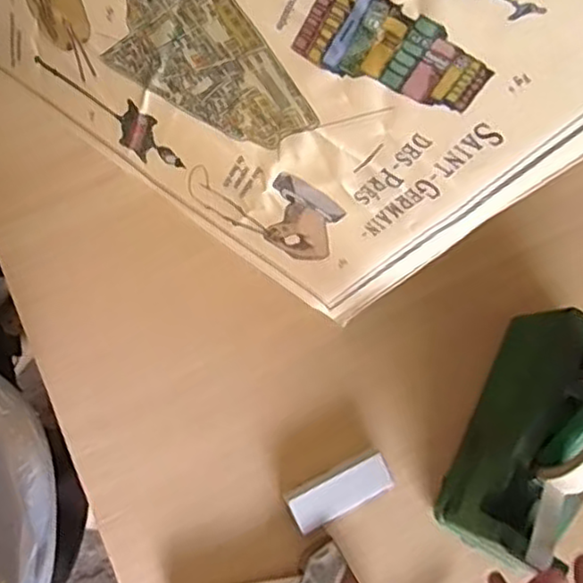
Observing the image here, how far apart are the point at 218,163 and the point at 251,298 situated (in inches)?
6.05

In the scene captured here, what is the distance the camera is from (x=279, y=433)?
2.092 ft

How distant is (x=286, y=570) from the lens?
615 millimetres

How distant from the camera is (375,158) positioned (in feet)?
1.48

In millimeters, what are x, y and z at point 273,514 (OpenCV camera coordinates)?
(-22, 182, 623)

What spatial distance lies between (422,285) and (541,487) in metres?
0.19

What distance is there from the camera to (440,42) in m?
0.35

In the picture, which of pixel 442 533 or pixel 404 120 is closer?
pixel 404 120

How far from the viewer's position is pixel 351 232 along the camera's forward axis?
534mm

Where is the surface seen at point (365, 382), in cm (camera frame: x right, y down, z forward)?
(6.2, 7.6, 66.1)

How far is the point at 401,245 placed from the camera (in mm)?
519

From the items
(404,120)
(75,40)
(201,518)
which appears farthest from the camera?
(201,518)

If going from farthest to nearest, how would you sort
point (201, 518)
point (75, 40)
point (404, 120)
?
point (201, 518) > point (75, 40) > point (404, 120)

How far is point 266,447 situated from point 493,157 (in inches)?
13.52

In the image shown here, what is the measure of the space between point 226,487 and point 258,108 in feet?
1.10

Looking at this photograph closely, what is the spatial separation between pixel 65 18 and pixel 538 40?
0.36m

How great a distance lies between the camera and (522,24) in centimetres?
32.2

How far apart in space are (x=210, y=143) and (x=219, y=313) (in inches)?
7.12

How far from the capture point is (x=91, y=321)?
619 mm

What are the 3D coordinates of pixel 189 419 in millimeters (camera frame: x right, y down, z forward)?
(-96, 109, 624)

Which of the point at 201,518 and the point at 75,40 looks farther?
the point at 201,518

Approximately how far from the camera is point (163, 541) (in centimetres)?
60.3

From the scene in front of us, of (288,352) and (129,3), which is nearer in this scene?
(129,3)
